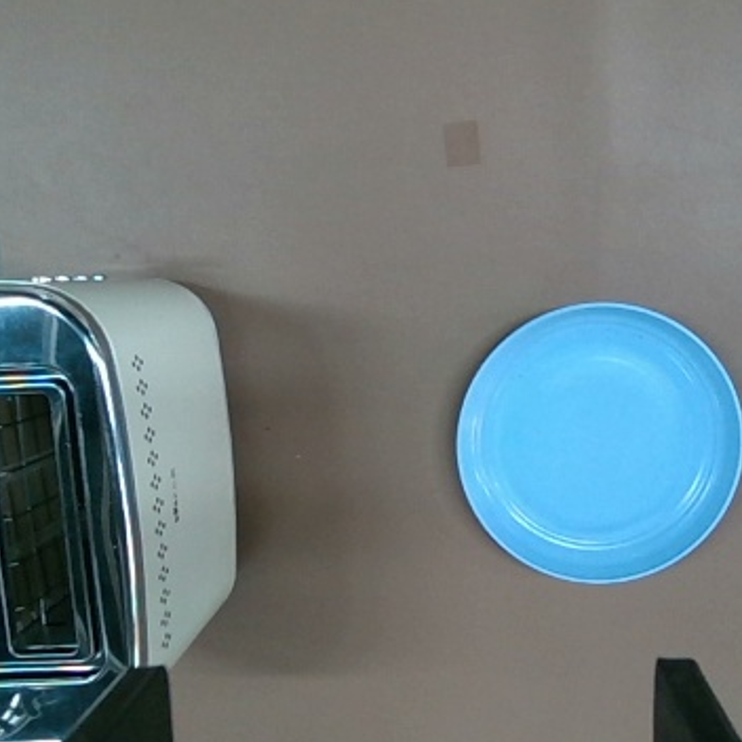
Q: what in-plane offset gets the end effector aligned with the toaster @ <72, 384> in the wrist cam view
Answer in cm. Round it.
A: Jog 19 centimeters left and 3 centimeters up.
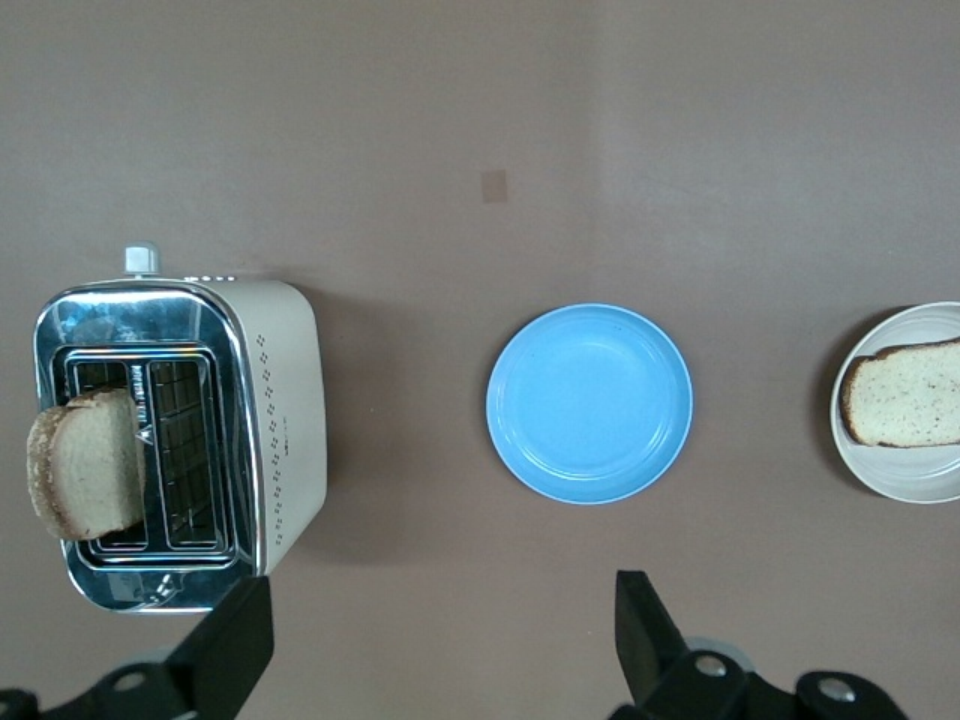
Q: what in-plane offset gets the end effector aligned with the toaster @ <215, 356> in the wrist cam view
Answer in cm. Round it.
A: Jog 18 centimeters left and 5 centimeters up.
